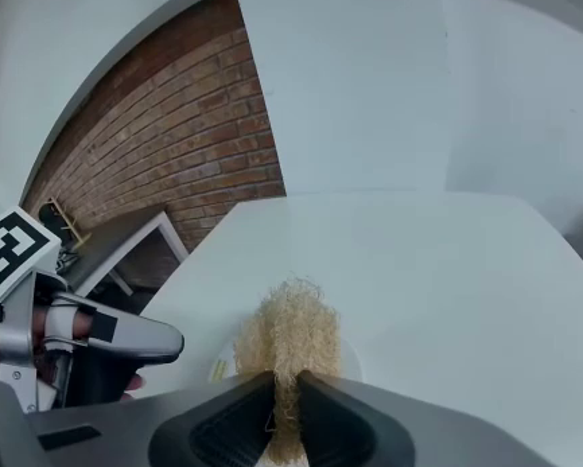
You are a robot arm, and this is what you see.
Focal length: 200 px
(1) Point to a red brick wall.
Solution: (166, 141)
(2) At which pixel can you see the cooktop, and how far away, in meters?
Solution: I can't see the cooktop here.
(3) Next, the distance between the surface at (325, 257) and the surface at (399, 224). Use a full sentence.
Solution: A string stretched from the surface at (325, 257) to the surface at (399, 224) would measure 0.157 m.
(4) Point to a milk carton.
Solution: This image doesn't seem to have a milk carton in it.
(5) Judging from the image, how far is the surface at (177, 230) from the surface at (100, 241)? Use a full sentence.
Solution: The direct distance between the surface at (177, 230) and the surface at (100, 241) works out to 0.394 m.
